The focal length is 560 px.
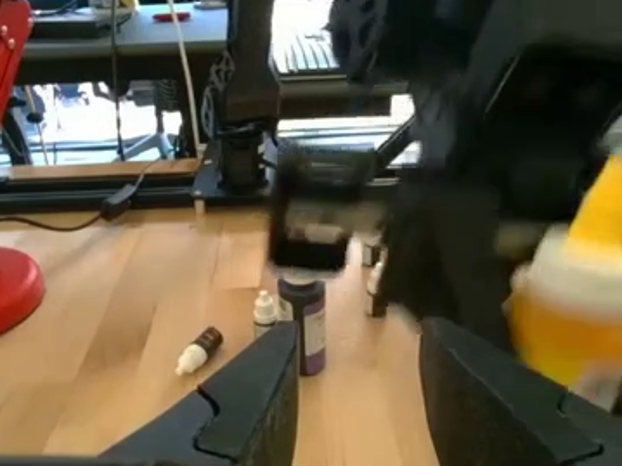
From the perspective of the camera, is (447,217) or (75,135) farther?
(75,135)

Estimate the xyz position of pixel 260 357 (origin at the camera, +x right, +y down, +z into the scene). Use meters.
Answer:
(-0.008, 0.020, 0.087)

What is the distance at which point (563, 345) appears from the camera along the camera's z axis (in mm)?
163

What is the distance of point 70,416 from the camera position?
0.392 m

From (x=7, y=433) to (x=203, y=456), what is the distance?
15.49 inches

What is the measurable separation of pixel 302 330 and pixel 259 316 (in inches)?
2.30

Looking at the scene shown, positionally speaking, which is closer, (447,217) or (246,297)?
(447,217)

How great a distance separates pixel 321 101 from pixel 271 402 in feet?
3.968

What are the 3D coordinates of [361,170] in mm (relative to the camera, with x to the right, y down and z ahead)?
(18, -23, 206)

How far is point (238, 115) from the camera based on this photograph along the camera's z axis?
0.639 meters

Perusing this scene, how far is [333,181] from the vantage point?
0.206 metres

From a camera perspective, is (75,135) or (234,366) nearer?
(234,366)

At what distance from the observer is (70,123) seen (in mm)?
3014

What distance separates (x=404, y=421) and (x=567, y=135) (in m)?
0.243

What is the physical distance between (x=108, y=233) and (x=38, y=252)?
0.256 ft

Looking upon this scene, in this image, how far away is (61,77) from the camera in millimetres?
1126

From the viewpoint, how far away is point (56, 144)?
2997 mm

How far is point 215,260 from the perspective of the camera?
1.929 ft

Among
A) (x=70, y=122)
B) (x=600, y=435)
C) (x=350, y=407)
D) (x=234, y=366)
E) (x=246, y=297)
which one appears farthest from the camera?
(x=70, y=122)

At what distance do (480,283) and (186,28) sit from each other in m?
1.194

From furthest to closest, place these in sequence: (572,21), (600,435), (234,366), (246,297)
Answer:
(246,297) → (572,21) → (234,366) → (600,435)

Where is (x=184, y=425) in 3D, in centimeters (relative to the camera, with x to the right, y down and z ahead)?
(-1.5, 2.3, 6.5)

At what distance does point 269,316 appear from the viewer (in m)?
0.447
